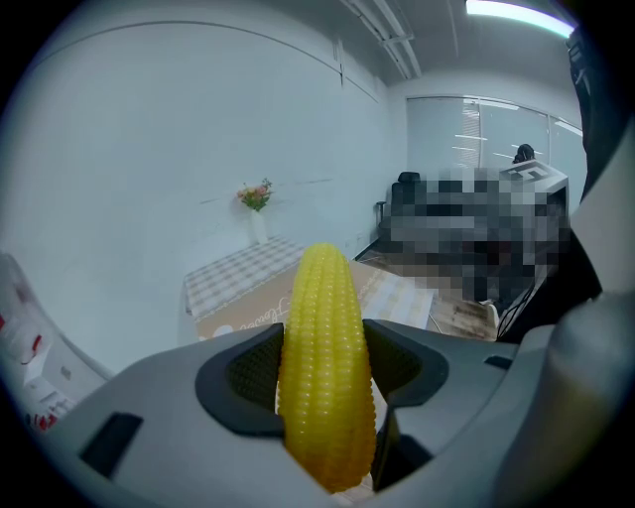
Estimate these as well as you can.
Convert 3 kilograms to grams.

3,000 grams

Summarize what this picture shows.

A gripper holds a yellow corn cob in a white-walled room, with a checkered cloth and a vase of flowers behind it and a pixelated area on the right.

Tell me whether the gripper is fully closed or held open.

The gripper is partly open, with its jaws held apart by the object between them.

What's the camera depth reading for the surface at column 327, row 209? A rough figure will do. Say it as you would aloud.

one hundred twenty-eight centimetres

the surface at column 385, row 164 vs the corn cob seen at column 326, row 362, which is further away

the surface at column 385, row 164

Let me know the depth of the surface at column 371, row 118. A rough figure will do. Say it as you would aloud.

one hundred thirty-five centimetres

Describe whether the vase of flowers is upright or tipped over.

The vase of flowers is standing upright.

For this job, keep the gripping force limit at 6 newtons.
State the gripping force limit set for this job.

The gripping force limit is 6 newtons.

